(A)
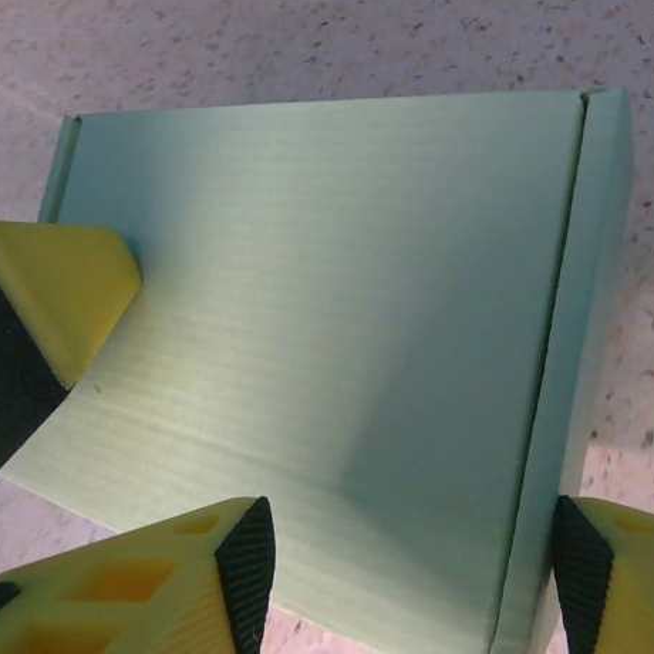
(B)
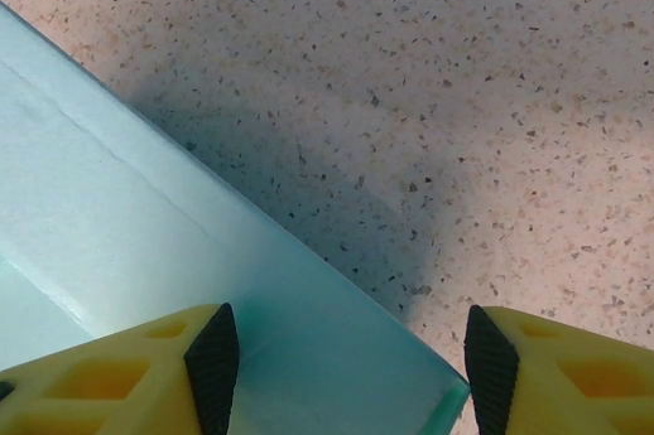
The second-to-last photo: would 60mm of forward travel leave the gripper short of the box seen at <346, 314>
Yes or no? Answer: No.
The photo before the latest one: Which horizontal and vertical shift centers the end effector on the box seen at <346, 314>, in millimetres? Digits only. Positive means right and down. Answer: -13, -24
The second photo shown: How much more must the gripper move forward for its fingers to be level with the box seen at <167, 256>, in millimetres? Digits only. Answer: 11
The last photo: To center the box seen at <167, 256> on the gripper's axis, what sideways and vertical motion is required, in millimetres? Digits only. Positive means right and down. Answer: -37, -9
